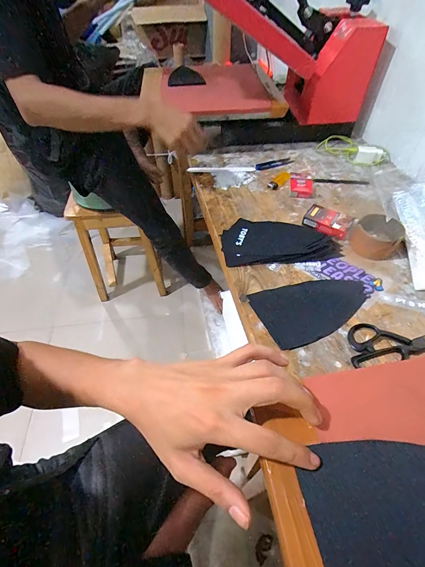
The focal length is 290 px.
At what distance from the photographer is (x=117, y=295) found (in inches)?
57.33

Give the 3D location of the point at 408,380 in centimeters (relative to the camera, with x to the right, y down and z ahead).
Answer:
(18.0, 8.9, 26.4)

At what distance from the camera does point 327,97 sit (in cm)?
74.7

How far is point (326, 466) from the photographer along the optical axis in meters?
0.229

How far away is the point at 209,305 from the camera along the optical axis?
1.315m

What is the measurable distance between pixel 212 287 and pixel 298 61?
855 millimetres

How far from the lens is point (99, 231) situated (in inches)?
56.83

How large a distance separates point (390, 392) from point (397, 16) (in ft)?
2.850

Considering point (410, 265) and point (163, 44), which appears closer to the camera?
point (410, 265)

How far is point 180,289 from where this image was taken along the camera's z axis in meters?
1.403

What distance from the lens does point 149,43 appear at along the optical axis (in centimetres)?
141.2

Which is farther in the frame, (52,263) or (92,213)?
(52,263)

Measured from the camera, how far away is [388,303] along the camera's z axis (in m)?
0.496

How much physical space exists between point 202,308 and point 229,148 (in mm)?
707

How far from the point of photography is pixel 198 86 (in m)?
0.838

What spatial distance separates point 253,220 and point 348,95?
0.453 meters

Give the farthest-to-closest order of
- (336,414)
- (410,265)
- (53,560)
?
1. (410,265)
2. (53,560)
3. (336,414)

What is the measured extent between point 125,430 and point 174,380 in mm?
327

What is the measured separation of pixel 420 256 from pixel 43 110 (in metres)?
0.875

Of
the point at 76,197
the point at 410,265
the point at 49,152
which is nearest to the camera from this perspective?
the point at 410,265

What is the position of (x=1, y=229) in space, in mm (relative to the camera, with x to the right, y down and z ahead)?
(-1411, -363, 1935)

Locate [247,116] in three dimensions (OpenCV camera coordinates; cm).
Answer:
(9.4, -44.7, 77.5)

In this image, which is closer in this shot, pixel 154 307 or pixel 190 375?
pixel 190 375
